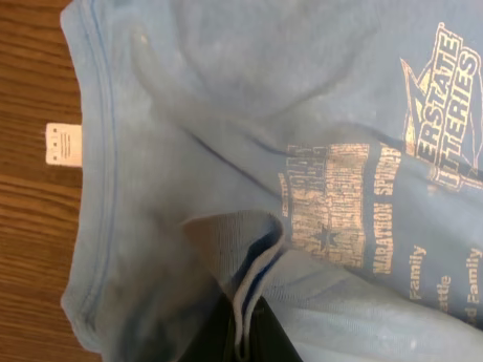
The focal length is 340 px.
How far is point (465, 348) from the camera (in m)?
0.221
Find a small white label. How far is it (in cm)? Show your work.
Location: (62, 144)
Opposite edges: (63, 123), (63, 166)
Size in the image = 166 − 123 = 43 px
Real size ≈ 2.7 cm
Distance = focal length × real size ÷ size in the image = 340 × 2.7 ÷ 43 = 21.3 cm
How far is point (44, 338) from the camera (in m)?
0.226
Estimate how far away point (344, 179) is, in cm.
21.7
